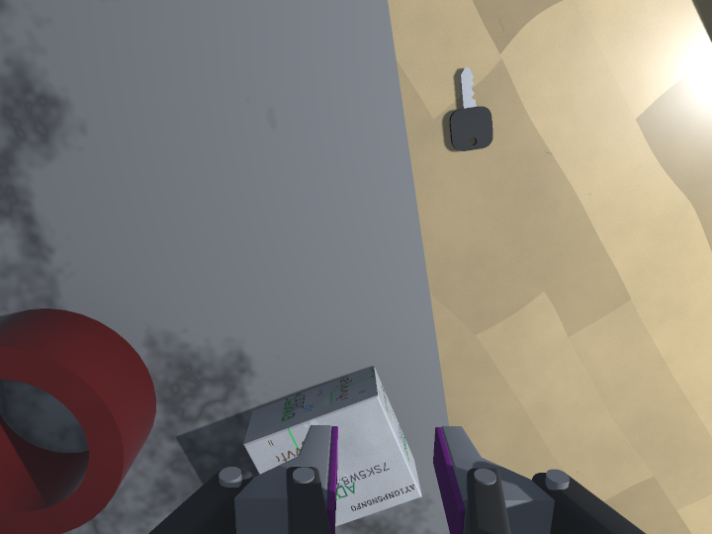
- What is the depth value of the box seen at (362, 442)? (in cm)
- around 27.9cm
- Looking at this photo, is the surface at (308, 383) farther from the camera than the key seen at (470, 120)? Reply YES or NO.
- YES
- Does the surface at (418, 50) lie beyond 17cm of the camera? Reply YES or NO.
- YES
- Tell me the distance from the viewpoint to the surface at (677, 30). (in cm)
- around 25.7cm
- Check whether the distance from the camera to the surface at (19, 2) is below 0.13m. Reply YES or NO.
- NO
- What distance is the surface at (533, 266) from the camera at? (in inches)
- around 11.4in
